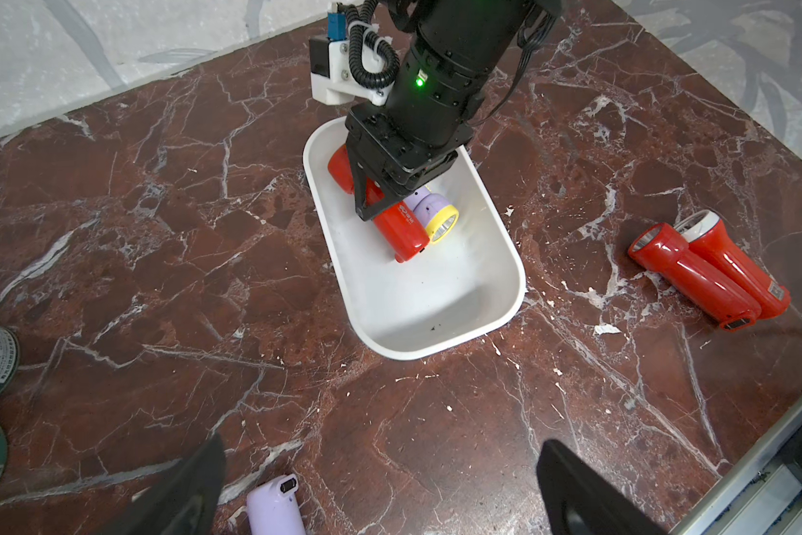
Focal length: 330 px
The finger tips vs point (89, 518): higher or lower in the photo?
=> higher
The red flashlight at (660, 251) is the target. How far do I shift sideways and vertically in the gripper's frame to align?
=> right by 296 mm and down by 48 mm
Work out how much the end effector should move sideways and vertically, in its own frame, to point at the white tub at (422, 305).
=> right by 45 mm and down by 97 mm
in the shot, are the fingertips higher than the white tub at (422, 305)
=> no
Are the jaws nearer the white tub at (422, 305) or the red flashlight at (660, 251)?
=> the white tub
